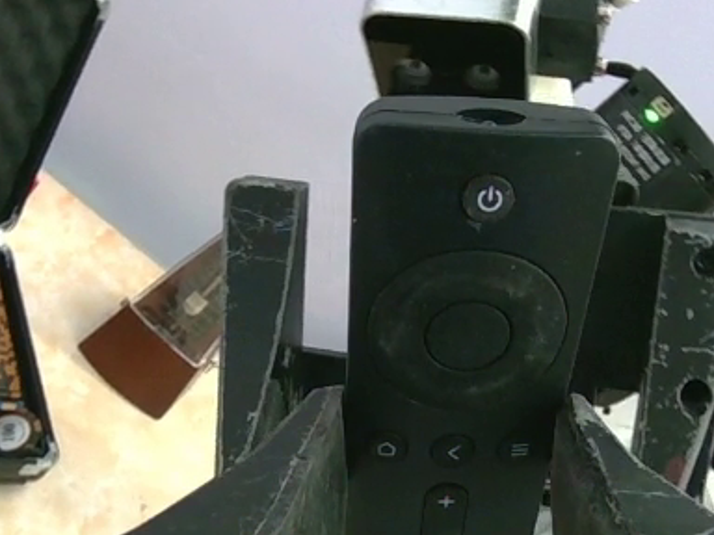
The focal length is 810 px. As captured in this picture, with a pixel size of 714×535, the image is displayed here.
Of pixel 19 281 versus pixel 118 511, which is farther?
pixel 19 281

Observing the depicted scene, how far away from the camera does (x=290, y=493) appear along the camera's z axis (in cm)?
9.6

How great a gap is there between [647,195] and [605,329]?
9.0 centimetres

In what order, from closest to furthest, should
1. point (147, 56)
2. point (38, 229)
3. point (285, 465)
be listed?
1. point (285, 465)
2. point (38, 229)
3. point (147, 56)

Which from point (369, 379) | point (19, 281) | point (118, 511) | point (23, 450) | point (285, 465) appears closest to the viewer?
point (285, 465)

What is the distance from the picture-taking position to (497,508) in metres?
0.141

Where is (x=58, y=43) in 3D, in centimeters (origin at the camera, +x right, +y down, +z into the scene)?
(-22.4, -16.9, 64.5)

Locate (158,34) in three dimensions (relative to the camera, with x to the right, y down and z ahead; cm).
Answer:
(-19.2, -22.8, 82.6)

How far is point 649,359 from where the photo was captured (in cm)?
18.9

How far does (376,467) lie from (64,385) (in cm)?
58.1

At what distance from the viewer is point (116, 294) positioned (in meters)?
0.783

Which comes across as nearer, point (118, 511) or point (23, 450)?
point (23, 450)

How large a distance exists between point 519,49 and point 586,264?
0.095m

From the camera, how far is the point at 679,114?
0.900ft

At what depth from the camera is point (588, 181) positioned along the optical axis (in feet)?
0.380

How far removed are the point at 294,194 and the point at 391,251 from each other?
3.90 inches

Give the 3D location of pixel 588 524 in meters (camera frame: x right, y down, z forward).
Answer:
(0.028, 0.031, 0.094)

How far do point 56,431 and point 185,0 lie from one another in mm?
425

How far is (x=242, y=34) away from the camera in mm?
812

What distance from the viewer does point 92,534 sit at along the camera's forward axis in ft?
1.937

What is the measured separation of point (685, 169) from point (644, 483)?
7.99 inches

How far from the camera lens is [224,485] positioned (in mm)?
98

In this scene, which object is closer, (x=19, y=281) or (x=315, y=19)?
(x=19, y=281)
